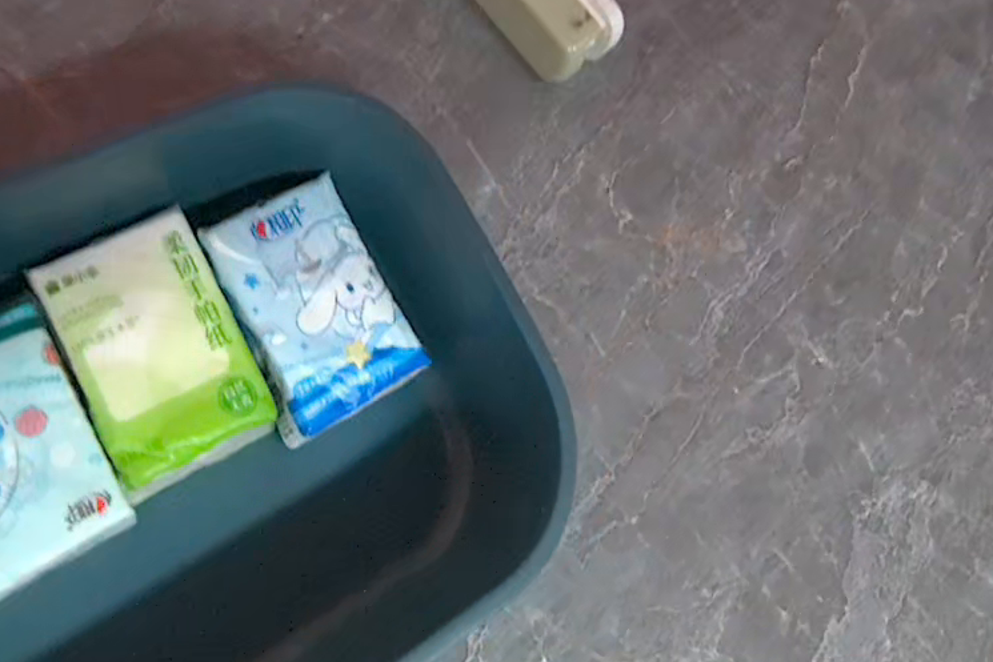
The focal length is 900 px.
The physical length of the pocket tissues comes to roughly 75 millimetres.
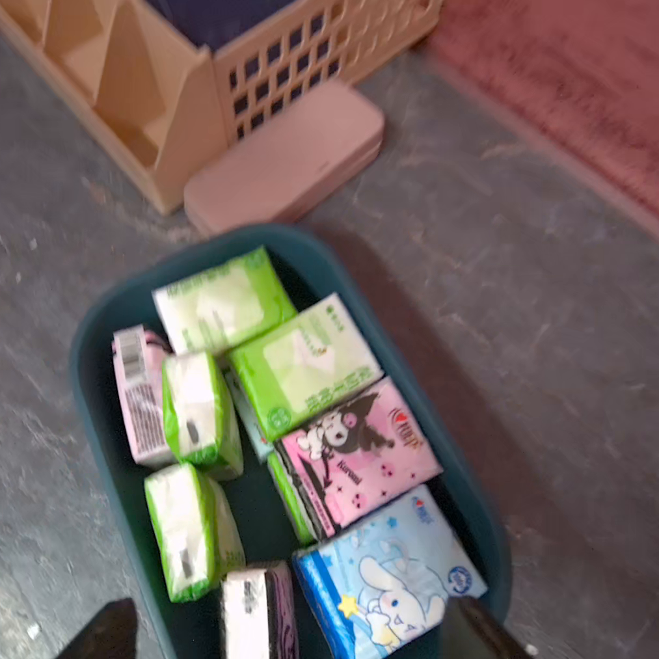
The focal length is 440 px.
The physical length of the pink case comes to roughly 168 millimetres.
